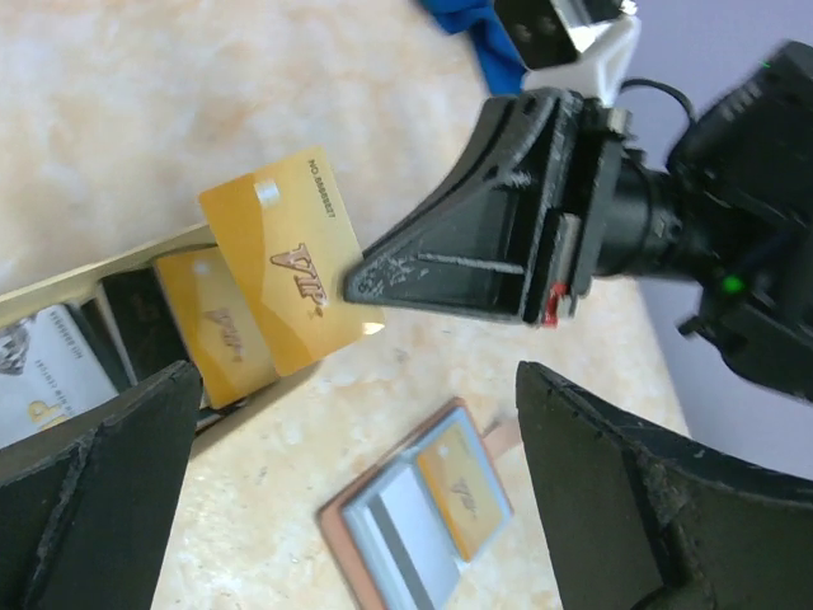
1. Would a gripper entering from the left border of the photo reach the yellow-orange VIP card near (273,212) sooner than one entering from the right border?
Yes.
2. Camera's view: is rightward or leftward the way to push the yellow card near (452,473) so it ends up touching the yellow-orange VIP card near (273,212)?
Leftward.
3. A robot reported the yellow-orange VIP card near (273,212) as the less distant object compared with the yellow card near (452,473). Was that report accurate?
Yes.
4. If this photo were flipped vertically, would the yellow card near (452,473) appear on the left or right side of the gripper?
Right.
5. If an editor dragged the two together until they overlapped, respecting occlusion by depth, which of the yellow-orange VIP card near (273,212) or the yellow card near (452,473) would stay fully visible?
The yellow-orange VIP card.
